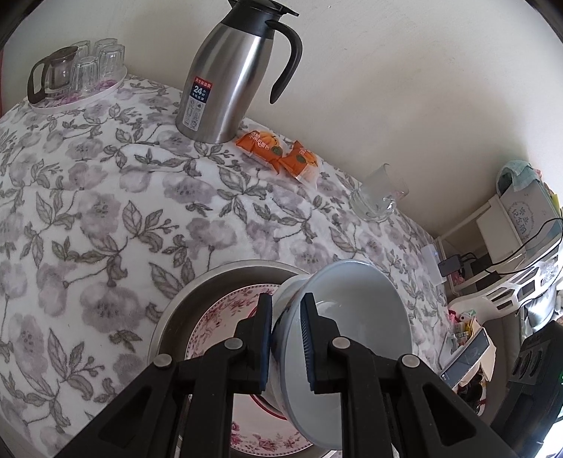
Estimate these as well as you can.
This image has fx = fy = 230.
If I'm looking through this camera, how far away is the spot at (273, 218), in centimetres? 35.7 centimetres.
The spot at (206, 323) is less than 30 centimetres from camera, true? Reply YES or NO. YES.
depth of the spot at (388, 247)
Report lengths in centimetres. 47.7 centimetres.
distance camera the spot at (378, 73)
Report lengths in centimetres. 38.3 centimetres.
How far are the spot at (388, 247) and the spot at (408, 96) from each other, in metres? 0.359 metres.
